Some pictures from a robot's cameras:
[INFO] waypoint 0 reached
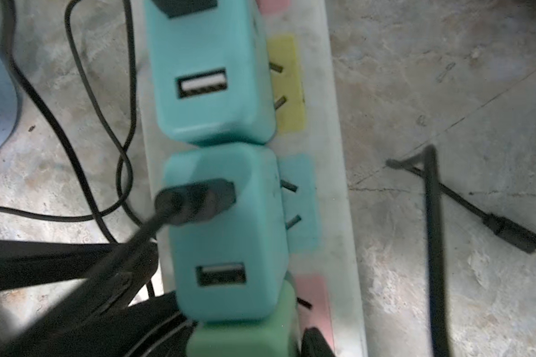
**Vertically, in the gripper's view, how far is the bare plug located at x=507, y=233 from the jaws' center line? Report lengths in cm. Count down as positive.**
-0.9

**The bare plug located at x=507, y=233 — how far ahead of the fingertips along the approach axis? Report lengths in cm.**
4.3

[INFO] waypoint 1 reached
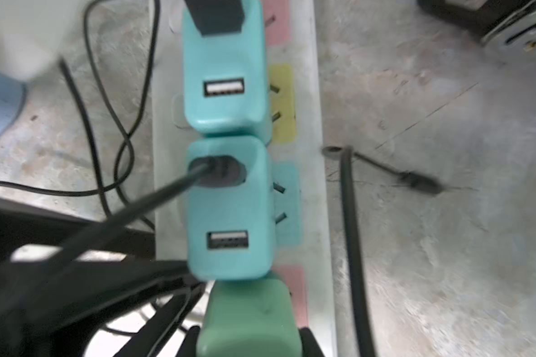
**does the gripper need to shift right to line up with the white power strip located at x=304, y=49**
Yes.

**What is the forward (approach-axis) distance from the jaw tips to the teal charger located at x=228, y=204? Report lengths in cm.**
1.5

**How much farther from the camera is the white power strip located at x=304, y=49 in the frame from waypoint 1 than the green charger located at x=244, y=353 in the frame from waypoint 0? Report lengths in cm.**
6.6

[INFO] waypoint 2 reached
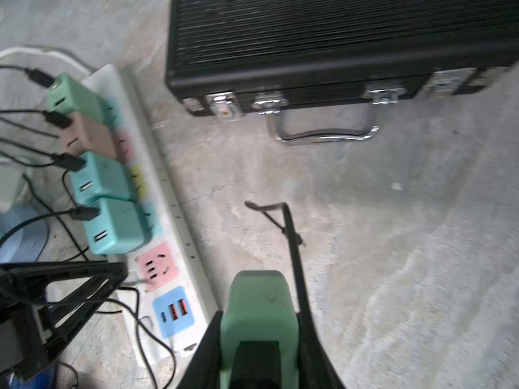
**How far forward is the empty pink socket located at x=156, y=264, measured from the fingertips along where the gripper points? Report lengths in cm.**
10.2

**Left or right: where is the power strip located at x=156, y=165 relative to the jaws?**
left

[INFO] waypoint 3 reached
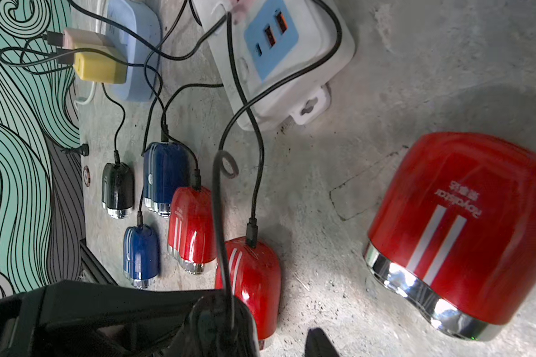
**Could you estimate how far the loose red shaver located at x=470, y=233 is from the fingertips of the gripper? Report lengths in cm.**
8.5

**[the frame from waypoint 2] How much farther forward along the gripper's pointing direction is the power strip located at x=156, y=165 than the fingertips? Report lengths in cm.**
16.7

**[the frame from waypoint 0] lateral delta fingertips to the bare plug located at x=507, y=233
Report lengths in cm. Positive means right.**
+11.0

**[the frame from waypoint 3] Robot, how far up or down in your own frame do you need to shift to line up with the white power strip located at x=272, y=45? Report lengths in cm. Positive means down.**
-7.1

